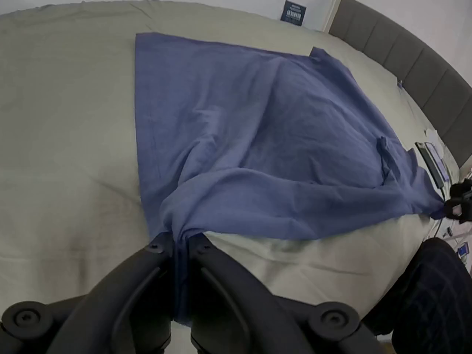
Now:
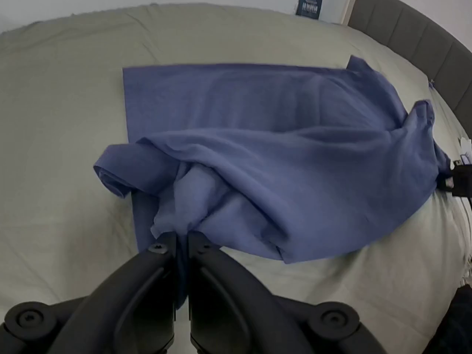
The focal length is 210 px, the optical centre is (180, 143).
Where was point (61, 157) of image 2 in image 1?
[88, 81]
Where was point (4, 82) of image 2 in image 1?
[31, 42]
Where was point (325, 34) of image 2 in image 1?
[302, 34]
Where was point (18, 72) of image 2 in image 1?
[43, 36]
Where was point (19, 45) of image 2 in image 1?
[37, 19]
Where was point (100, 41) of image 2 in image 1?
[111, 21]
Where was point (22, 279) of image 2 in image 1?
[50, 145]
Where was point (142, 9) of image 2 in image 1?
[144, 2]
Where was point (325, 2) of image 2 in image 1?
[309, 10]
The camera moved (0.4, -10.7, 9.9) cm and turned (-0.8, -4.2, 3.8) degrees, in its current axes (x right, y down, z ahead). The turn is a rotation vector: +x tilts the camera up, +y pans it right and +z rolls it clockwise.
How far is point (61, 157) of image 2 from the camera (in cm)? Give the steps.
Match in image 1: (88, 81)
Lens distortion: too large to triangulate
Depth by eye ≈ 20.6 cm
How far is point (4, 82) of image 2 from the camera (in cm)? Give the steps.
Match in image 1: (31, 42)
Lens distortion: too large to triangulate
Depth by eye ≈ 31.5 cm
